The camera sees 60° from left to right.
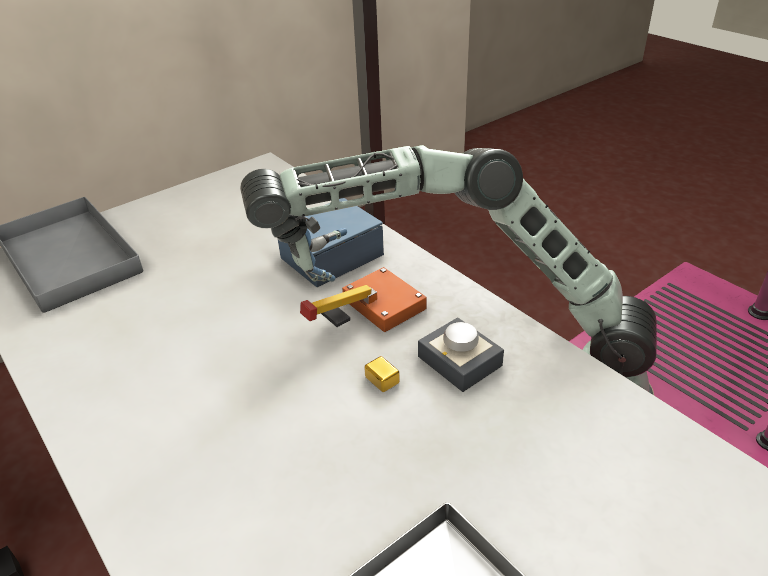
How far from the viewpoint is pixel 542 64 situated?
4.323 m

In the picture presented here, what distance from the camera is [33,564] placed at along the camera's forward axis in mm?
1923

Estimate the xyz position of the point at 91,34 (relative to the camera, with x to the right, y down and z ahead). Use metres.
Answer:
(-1.005, -0.871, 2.268)

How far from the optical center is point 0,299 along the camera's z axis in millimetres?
1533

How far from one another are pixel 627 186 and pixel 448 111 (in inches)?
41.03

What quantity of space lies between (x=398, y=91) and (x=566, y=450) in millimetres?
2480

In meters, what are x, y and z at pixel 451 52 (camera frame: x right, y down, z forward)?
(0.344, -1.201, 3.367)

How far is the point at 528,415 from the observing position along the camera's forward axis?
1.200 meters

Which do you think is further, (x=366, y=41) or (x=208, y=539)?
(x=366, y=41)

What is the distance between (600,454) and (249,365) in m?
0.684

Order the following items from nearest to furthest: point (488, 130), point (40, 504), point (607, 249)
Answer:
point (40, 504)
point (607, 249)
point (488, 130)

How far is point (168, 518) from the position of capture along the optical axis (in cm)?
105.7

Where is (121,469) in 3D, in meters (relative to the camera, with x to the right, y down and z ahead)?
(-0.452, 0.313, 1.137)

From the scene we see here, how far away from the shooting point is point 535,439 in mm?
1157

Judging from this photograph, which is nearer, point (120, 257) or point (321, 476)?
point (321, 476)

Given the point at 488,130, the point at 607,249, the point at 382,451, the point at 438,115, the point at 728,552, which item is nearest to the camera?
the point at 728,552

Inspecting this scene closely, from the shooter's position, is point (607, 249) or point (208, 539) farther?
point (607, 249)

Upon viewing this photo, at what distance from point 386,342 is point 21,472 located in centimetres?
153.9

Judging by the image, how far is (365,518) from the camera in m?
1.045

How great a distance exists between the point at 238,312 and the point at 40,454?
1.257m

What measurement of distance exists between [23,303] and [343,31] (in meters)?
1.922

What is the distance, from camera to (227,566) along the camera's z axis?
988 mm

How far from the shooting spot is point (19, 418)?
237.6 centimetres
